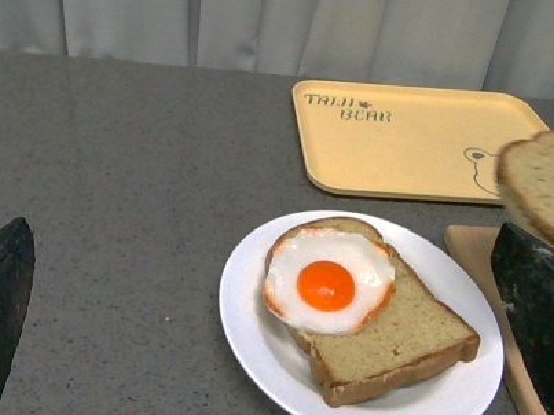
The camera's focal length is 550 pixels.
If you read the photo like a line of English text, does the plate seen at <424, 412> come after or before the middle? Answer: after
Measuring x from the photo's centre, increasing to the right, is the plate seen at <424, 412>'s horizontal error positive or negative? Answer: positive
